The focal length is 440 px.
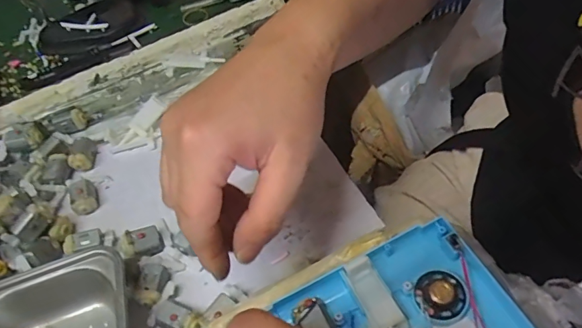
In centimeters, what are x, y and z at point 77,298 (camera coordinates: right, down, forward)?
(-14.7, 9.2, 30.5)

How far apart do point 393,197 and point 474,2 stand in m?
0.278

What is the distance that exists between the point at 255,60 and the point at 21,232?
235 mm

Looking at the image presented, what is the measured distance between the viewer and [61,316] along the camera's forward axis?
1.011ft

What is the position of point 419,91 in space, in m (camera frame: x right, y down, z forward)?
(0.166, -0.094, 0.575)

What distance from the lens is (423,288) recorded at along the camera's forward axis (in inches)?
10.23

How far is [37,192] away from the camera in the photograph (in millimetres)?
369

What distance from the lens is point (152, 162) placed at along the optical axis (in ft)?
1.300

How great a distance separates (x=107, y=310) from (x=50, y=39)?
332mm

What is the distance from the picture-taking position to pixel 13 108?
44.0cm

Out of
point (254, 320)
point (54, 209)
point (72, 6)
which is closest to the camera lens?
point (254, 320)

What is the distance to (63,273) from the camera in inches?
11.73

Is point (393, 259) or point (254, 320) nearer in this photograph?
point (254, 320)

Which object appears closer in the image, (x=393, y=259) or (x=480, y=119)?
(x=393, y=259)

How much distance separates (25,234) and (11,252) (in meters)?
0.018

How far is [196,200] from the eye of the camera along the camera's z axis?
0.681 ft

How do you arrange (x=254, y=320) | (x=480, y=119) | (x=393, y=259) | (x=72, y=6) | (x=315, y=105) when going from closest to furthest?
(x=254, y=320)
(x=315, y=105)
(x=393, y=259)
(x=480, y=119)
(x=72, y=6)

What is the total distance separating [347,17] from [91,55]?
33.5cm

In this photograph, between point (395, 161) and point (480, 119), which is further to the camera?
point (395, 161)

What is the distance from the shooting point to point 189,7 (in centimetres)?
52.2

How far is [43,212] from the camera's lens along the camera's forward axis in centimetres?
34.1

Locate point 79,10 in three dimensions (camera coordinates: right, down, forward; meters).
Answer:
(-0.252, -0.183, 0.530)

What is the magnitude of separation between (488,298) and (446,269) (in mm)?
28
